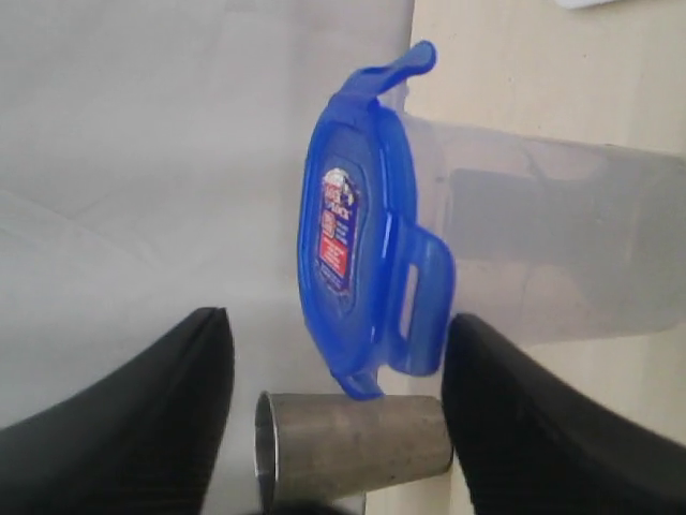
What's the depth of point (247, 302) in this frame? Tell me briefly.
Estimated at 52.3 centimetres.

Find out if point (415, 476) is farther than 60 centimetres from the camera
No.

In this image, which is closer: point (554, 49) or the cup at (354, 440)? Answer in a sentence.
Point (554, 49) is nearer.

Tell me if point (137, 171) is beyond 20 centimetres from the camera.
Yes.

Which is closer to the camera if you compare point (289, 162) and point (442, 457)? Answer in a sentence.
The closer one is point (442, 457).

Estimate the distance that separates the cup at (354, 440) and point (137, 171). Tell me briefly.
approx 30.1 centimetres

need distance point (289, 162) to point (247, 302)
Tell me briefly.
Estimated: 14.4 centimetres.

Depth of point (543, 133) from the viewer? Answer in a sentence.
It's about 34.0 centimetres away.

